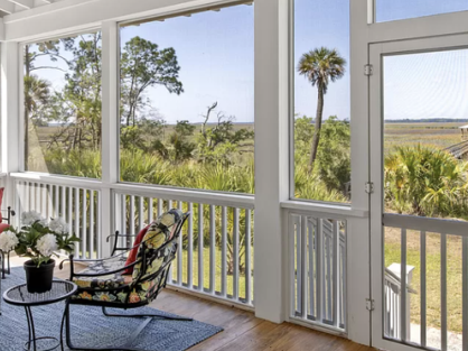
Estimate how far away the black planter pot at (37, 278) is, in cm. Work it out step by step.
Edges: (33, 260), (33, 293)
Actual size ~ 20.8 cm
Size in the image = 293 - 260 = 33 px
Focal length ~ 510 px
Distance = focal length * actual size / size in the image = 510 * 20.8 / 33 = 321.5 cm
